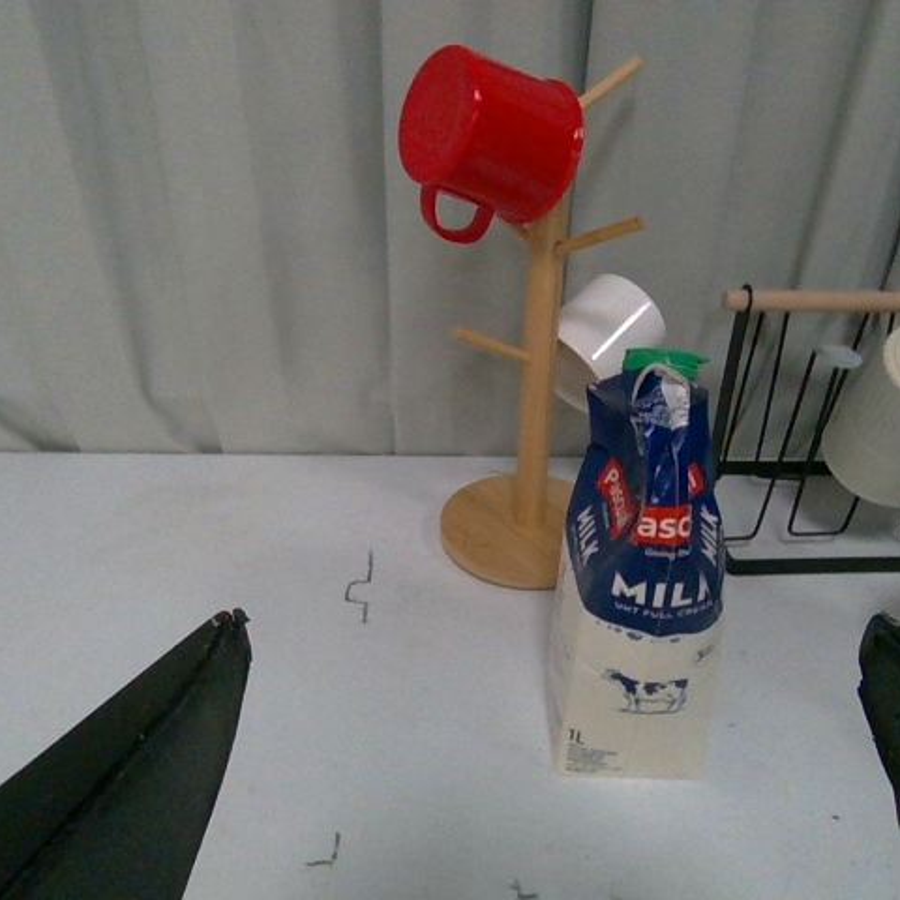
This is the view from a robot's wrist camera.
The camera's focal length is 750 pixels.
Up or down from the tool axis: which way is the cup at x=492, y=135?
up
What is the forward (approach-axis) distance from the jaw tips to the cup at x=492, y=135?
11.7 inches
